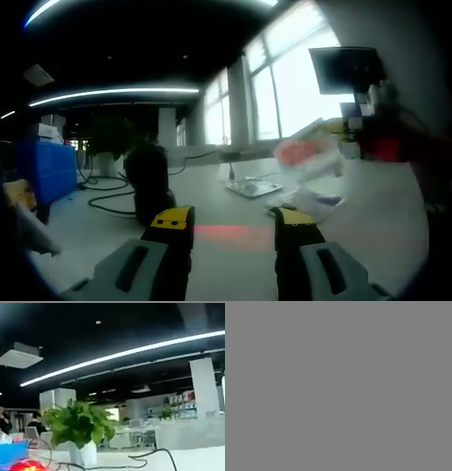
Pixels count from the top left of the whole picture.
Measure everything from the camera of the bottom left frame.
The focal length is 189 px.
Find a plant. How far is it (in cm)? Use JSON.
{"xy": [75, 427], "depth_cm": 80.7}
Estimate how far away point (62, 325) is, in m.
3.041
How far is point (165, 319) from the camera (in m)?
3.263
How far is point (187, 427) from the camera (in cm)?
109.5
